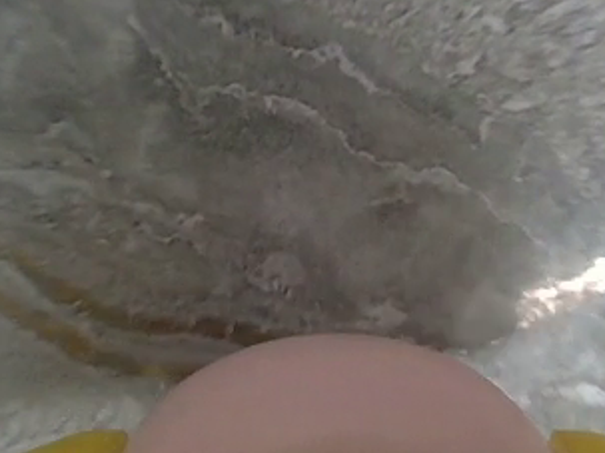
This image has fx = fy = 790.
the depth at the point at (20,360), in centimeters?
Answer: 10.5 cm
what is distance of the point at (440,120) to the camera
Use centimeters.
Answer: 9.6 cm
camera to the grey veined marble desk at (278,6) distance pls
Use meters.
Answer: 0.090 m
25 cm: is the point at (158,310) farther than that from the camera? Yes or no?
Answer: no
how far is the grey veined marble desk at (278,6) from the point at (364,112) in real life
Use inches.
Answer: 0.6 in
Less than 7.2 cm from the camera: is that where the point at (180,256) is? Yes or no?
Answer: no
